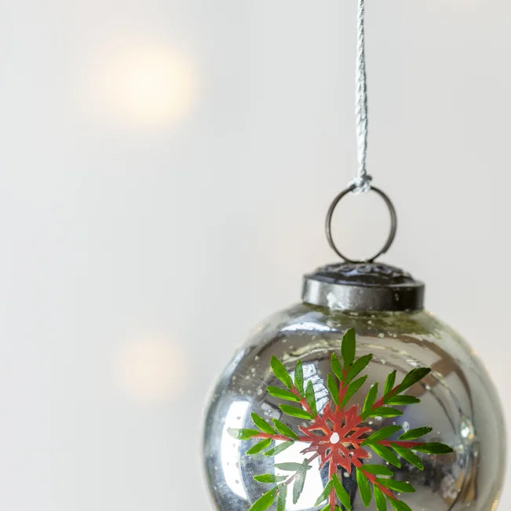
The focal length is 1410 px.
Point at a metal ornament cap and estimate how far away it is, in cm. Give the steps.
Position in the image: (363, 288)
Endpoints: (302, 285), (423, 291)
Span in pixels = √((423 - 302)² + (291 - 285)²) = 121 px
Actual span ≈ 2.3 cm
Depth = focal length · actual span / span in pixels = 1410 · 2.3 / 121 = 26.8 cm
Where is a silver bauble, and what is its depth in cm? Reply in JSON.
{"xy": [437, 408], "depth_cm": 25.2}
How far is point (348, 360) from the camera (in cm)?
24.9
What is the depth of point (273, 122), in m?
0.385
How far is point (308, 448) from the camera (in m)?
0.247
